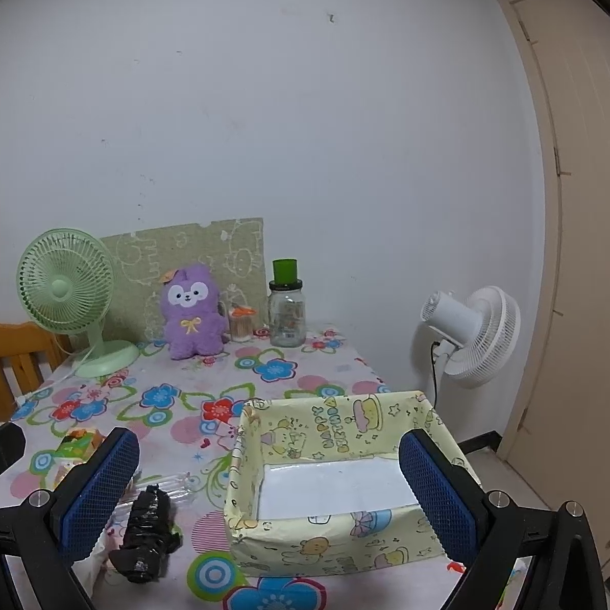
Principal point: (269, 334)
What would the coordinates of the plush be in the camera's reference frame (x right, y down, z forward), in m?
(-0.153, -0.035, 0.651)
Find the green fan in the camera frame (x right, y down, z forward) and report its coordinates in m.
(-0.377, -0.135, 0.486)
